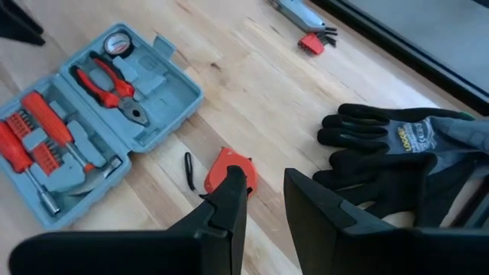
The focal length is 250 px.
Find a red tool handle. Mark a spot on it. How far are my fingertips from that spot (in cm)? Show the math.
Where the fingertips would meet: at (267, 180), depth ≈ 10.9 cm
Red tool handle: at (34, 104), depth ≈ 31.9 cm
Ahead = object depth - fingertip depth = 31.9 - 10.9 = 21.0 cm
Right of the fingertips ≈ -28.3 cm
Down from the fingertips ≈ -6.3 cm
Distance = √(ahead² + right² + down²) = √(21.0² + (-28.3)² + (-6.3)²) = 35.8 cm
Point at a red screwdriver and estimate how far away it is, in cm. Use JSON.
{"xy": [12, 151], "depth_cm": 30.9}
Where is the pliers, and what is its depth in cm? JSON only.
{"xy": [121, 101], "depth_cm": 33.8}
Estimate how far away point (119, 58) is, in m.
0.370
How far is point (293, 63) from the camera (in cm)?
37.7
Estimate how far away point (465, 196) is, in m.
0.296
